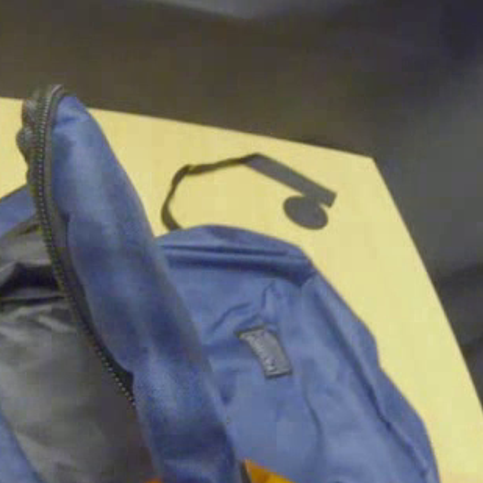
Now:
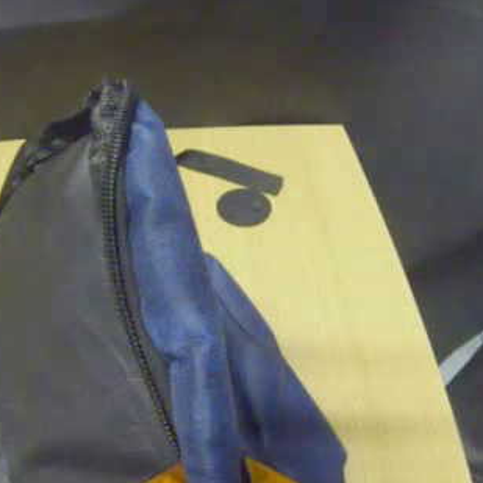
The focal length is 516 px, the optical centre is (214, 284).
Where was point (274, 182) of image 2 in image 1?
[328, 195]
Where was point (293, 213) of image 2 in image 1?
[344, 224]
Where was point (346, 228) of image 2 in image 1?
[384, 246]
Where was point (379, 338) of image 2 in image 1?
[420, 338]
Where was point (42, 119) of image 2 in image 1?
[117, 97]
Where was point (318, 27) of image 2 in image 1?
[395, 73]
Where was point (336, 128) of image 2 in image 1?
[368, 161]
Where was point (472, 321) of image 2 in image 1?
hidden
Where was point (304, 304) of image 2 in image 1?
[362, 303]
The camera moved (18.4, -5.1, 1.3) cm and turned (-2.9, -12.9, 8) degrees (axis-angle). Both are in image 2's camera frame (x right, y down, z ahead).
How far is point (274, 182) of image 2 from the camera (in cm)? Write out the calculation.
Match in image 1: (328, 195)
Lens distortion: too large to triangulate
Estimated depth ~ 54.8 cm
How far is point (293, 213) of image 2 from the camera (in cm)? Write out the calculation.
Match in image 1: (344, 224)
Lens distortion: too large to triangulate
Estimated depth ~ 52.6 cm
